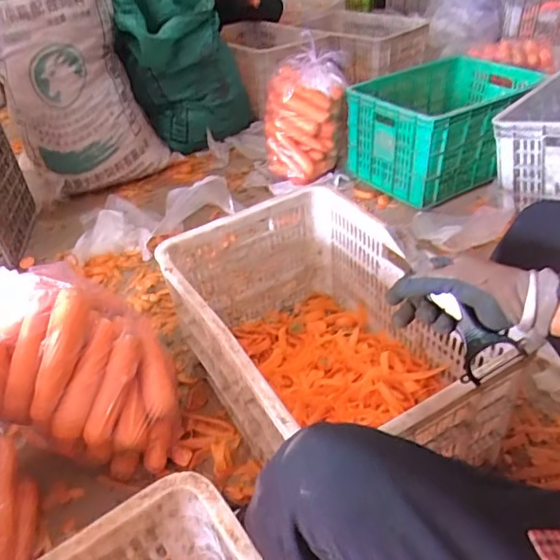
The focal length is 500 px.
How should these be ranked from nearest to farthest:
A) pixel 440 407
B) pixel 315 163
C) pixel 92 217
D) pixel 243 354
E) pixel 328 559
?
pixel 328 559, pixel 440 407, pixel 243 354, pixel 92 217, pixel 315 163

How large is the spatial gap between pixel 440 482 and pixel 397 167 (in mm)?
1143

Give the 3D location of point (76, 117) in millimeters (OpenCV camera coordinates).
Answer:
(-601, -481, 1483)

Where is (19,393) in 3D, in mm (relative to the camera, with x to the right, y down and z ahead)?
(-386, 168, 744)

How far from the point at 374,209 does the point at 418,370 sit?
0.651 meters

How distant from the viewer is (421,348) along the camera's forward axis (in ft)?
2.830

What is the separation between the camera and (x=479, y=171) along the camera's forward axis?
1392mm

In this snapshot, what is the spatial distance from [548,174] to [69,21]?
1348 mm

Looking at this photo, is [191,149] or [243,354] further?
[191,149]

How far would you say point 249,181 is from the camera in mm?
1581

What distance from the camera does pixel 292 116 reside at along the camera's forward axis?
1431 millimetres

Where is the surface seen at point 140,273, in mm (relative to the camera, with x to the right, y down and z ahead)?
(-349, -15, 1257)

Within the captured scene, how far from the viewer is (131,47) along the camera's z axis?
5.216 ft

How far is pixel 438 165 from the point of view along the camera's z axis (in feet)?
4.235

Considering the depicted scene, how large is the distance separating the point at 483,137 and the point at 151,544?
1241 millimetres

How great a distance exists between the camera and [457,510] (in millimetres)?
338

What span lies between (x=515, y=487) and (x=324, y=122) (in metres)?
1.214

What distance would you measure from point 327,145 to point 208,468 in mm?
1007

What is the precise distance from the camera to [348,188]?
149.3 cm

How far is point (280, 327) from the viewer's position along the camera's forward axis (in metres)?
1.023

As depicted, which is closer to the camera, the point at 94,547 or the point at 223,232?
the point at 94,547

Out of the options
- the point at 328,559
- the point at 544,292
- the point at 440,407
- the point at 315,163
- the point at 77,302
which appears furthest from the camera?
the point at 315,163
